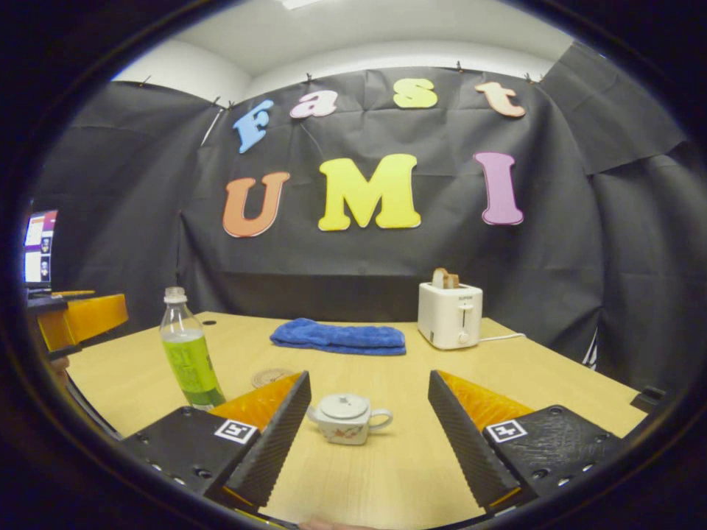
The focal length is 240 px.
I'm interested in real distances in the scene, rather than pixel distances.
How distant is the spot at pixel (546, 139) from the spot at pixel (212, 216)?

152.5 cm

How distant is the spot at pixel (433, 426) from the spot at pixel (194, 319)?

34.8 cm

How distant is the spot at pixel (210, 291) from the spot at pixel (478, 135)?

136.1 cm

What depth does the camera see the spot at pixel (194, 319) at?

24.0 cm

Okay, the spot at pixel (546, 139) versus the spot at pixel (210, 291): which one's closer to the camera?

the spot at pixel (546, 139)

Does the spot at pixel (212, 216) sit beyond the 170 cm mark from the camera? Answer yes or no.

no

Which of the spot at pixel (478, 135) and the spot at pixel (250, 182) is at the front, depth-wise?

the spot at pixel (478, 135)

